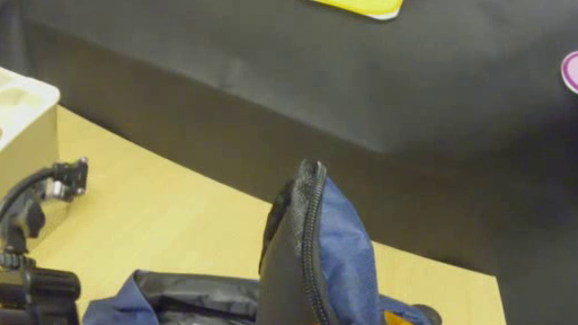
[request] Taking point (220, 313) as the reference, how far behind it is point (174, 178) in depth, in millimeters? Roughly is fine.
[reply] 245 mm
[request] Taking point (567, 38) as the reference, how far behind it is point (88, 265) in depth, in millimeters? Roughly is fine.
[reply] 80 mm
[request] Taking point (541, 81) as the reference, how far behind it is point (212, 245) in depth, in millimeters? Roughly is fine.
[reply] 139 mm
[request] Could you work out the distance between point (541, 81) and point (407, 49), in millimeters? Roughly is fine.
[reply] 169 mm
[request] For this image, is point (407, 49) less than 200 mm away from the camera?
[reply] No
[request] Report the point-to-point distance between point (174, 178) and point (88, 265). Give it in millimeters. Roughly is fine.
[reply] 247 mm
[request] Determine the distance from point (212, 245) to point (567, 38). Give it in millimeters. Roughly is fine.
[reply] 540 mm
